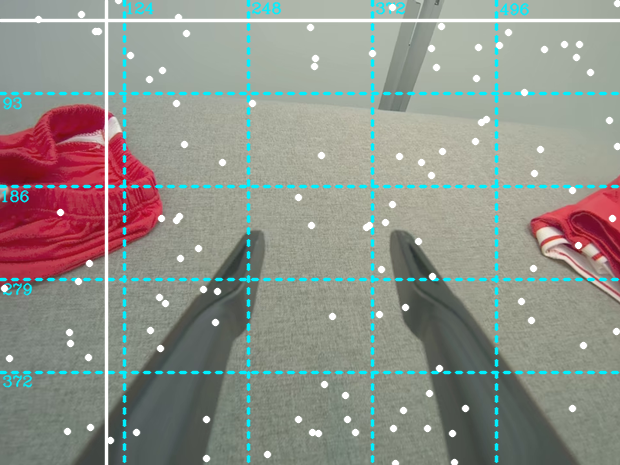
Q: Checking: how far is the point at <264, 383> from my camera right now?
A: 155 mm
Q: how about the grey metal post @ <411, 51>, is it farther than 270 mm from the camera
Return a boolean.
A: true
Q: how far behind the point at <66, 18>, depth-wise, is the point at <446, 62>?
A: 154 mm
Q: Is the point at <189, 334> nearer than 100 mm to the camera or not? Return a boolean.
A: true
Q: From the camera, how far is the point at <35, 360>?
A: 148 mm
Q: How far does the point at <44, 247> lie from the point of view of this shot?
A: 173 mm
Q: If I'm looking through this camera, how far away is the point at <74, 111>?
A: 250 mm
